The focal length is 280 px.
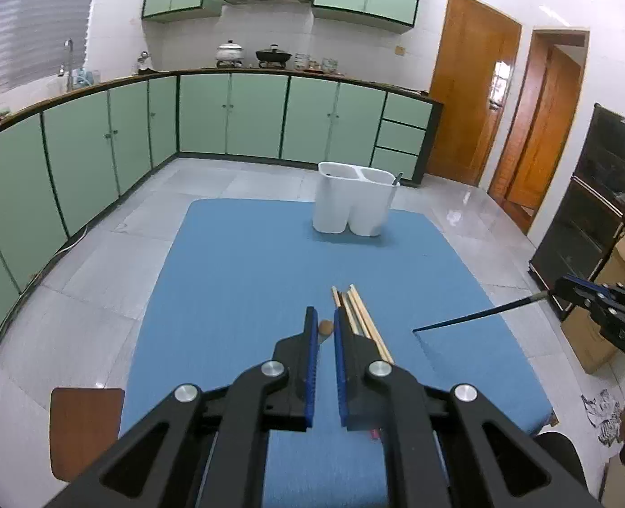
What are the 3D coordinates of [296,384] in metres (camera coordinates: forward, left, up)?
(0.071, 0.005, -0.036)

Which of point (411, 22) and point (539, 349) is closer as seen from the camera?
point (539, 349)

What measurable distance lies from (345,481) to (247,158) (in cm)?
228.6

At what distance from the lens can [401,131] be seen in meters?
1.942

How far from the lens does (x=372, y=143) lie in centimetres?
202.7

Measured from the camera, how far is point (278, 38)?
1941 millimetres

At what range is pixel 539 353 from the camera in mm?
927

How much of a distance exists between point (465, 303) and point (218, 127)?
2.197 metres

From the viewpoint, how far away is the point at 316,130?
6.552ft

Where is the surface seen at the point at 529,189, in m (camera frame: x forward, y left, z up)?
(2.435, -2.522, 0.749)

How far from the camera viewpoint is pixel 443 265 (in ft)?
1.686

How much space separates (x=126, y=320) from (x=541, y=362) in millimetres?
1769

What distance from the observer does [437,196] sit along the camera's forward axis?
7.206 feet

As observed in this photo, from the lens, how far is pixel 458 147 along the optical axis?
2.465 meters

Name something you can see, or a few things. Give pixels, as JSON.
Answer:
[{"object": "black stick", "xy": [477, 315]}]

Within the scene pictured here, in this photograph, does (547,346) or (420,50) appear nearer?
(547,346)

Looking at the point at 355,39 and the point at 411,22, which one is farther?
the point at 355,39

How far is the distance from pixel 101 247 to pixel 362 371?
1.521m
